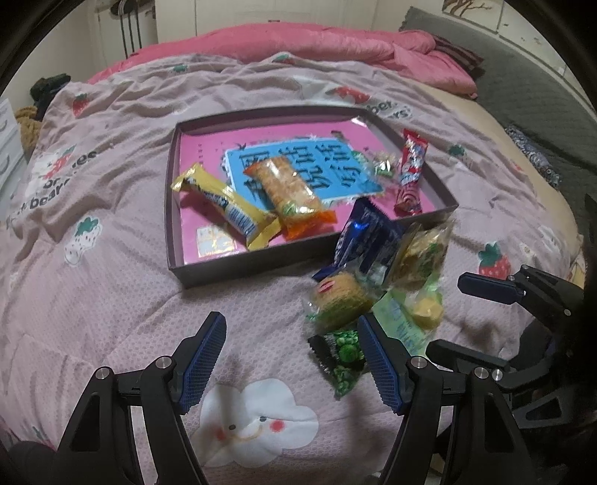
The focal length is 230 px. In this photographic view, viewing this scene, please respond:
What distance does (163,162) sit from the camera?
23.7 cm

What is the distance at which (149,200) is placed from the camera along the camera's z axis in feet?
0.690

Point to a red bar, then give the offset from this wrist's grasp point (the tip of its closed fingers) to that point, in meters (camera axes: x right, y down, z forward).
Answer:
[410,171], offset (0.133, -0.131, 0.095)

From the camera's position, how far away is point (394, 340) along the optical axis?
0.292 feet

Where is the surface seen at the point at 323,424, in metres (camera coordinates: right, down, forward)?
(0.021, 0.121, 0.132)

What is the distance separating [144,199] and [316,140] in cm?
23.1

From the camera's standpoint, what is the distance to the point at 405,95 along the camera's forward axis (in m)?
0.422

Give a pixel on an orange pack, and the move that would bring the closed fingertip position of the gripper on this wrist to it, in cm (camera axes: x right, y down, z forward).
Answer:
[290,193], offset (-0.2, -8.8, 6.4)

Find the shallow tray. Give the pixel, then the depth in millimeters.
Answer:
(178, 257), 168 millimeters

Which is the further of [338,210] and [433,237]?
[338,210]

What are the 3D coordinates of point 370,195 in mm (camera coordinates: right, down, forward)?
(86, -67, 243)

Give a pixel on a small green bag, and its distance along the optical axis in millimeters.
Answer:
(343, 358), 138 millimeters

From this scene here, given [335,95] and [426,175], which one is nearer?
[426,175]

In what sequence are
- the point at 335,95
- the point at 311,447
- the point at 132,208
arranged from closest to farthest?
1. the point at 311,447
2. the point at 132,208
3. the point at 335,95

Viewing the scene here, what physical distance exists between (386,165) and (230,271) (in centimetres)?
19.9

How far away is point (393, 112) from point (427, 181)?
0.194 m

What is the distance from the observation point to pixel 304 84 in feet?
1.147

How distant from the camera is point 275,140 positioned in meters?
0.278

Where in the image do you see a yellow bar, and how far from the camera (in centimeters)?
[227,208], 18.0 centimeters

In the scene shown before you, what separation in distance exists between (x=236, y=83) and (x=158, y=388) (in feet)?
1.606

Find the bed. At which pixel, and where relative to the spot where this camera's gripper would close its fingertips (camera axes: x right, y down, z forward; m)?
(111, 298), offset (-0.155, 0.002, 0.018)

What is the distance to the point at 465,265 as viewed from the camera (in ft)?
0.680

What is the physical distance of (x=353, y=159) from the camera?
0.900 ft
